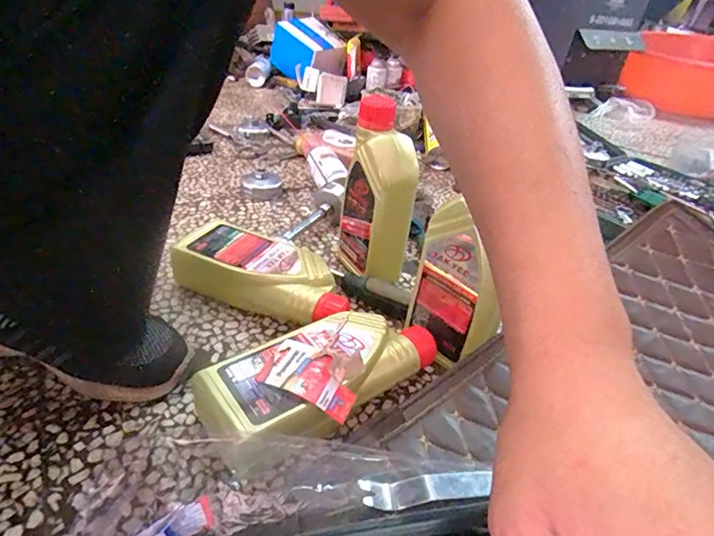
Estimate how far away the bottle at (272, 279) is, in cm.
60.7
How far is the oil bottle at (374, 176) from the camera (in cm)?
63.5
